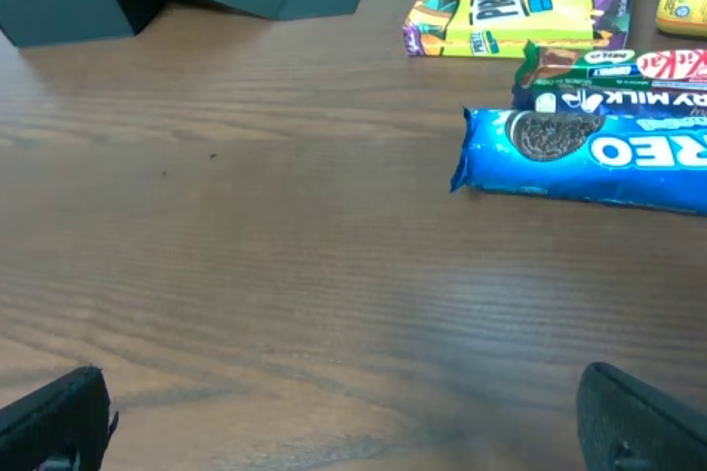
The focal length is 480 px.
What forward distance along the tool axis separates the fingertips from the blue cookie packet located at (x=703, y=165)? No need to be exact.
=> Roughly 0.14 meters.
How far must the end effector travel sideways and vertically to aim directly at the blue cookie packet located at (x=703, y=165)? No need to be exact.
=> 0.16 meters to the right and 0.01 meters up, roughly.
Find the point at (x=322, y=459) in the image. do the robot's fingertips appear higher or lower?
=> The robot's fingertips are higher in the image.
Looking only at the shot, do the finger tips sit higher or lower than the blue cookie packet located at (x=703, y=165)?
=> In the shot, the finger tips appear lower than the blue cookie packet located at (x=703, y=165).
